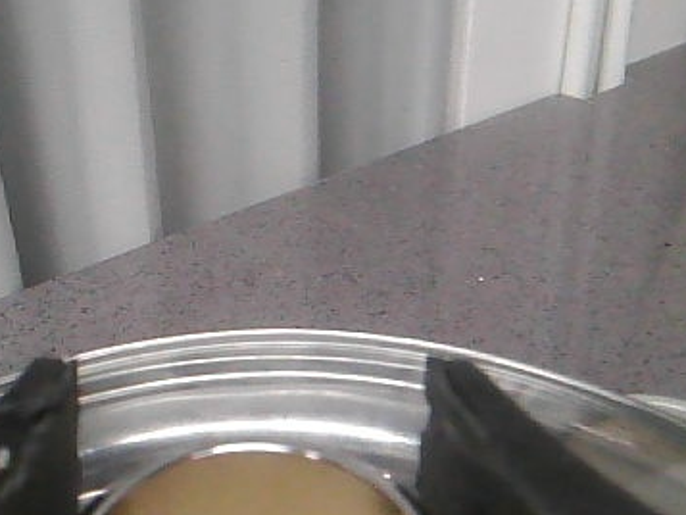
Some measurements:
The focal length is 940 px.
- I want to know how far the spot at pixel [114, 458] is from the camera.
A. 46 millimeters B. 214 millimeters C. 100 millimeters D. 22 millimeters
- B. 214 millimeters
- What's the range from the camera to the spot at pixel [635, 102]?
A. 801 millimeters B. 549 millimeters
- A. 801 millimeters
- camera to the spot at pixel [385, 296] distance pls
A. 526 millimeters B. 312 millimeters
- A. 526 millimeters
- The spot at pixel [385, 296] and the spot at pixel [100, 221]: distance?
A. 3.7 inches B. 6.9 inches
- B. 6.9 inches
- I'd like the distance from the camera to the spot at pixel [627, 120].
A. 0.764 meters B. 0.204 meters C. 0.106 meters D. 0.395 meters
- A. 0.764 meters
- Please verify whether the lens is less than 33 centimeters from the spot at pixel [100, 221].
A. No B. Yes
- A. No
